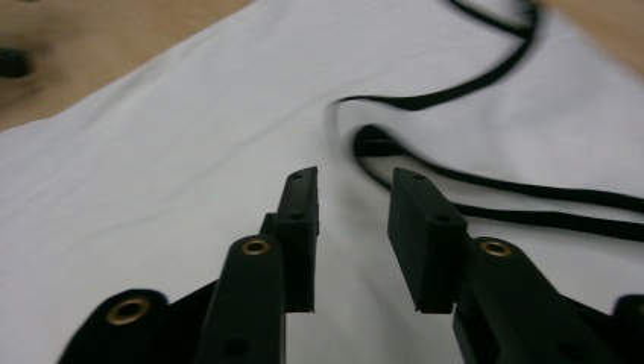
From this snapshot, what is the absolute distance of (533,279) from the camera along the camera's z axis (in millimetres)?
62

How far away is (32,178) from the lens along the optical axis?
195 mm

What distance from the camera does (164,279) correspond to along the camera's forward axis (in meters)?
0.149

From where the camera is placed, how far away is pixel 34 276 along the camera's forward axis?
0.160 metres

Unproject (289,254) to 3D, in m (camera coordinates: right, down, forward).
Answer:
(-0.007, 0.017, 0.076)

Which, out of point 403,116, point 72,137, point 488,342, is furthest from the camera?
point 72,137

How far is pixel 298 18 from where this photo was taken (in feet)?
0.804

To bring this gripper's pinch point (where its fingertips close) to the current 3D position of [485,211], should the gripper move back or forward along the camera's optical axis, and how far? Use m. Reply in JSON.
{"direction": "forward", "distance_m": 0.034}

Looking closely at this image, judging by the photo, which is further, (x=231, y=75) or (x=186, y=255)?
(x=231, y=75)

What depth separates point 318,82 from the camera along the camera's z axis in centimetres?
20.6

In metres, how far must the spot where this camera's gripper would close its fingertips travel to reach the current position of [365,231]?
0.041

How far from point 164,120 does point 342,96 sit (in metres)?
0.111

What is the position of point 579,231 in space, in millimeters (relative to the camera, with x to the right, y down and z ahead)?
(108, 21, 138)

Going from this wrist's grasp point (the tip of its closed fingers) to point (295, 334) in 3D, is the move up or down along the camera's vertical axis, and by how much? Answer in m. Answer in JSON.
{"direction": "down", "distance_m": 0.053}

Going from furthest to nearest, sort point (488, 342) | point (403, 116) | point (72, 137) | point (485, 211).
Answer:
point (72, 137)
point (403, 116)
point (485, 211)
point (488, 342)

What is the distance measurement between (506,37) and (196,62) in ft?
0.676

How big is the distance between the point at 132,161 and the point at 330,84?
125 millimetres

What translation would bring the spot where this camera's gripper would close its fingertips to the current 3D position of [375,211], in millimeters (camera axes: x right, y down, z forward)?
(16, 7, 41)

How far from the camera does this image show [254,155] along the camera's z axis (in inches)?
7.11

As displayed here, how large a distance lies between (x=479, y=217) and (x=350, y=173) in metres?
0.062

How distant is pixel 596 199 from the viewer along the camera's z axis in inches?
5.63

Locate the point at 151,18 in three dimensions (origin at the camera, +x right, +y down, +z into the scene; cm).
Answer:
(-14.3, -13.7, 27.6)

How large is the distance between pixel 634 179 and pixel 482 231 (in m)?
0.074

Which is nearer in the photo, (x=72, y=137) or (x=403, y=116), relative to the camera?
(x=403, y=116)

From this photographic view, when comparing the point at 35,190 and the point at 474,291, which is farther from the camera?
the point at 35,190

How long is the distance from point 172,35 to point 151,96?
0.225 feet

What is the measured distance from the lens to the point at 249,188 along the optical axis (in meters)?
0.169
